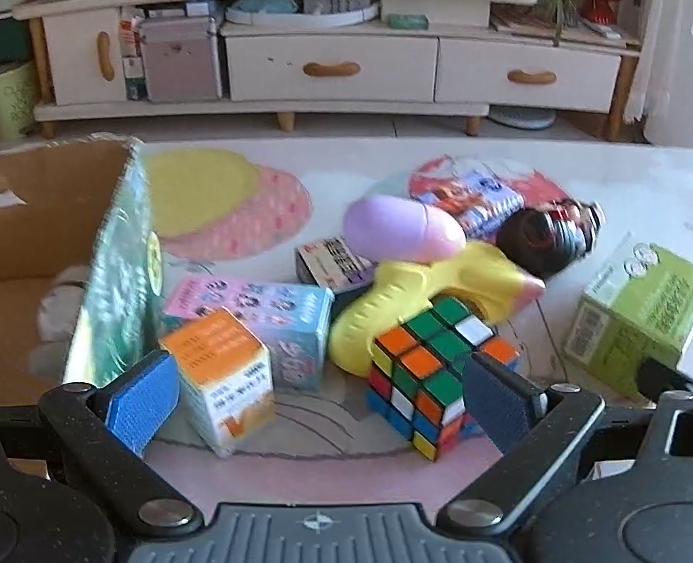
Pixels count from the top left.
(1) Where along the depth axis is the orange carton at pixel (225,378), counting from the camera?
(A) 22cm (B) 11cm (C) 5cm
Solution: A
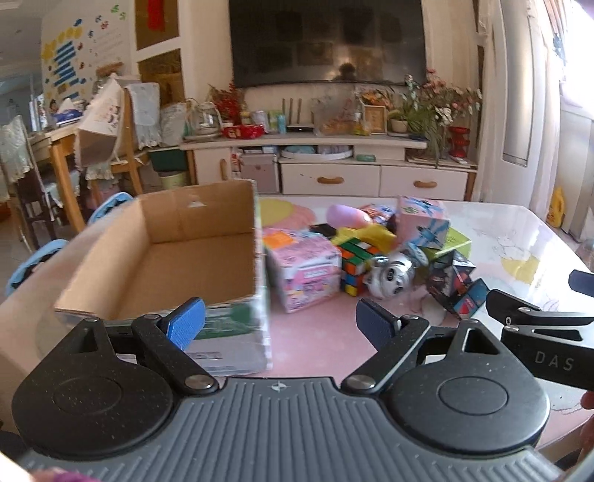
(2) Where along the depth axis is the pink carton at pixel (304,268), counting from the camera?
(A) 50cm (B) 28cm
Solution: B
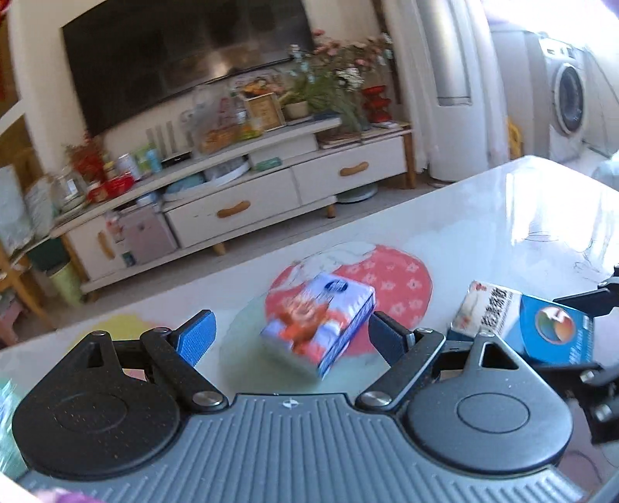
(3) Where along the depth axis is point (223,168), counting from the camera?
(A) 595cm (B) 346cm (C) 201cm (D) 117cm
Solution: D
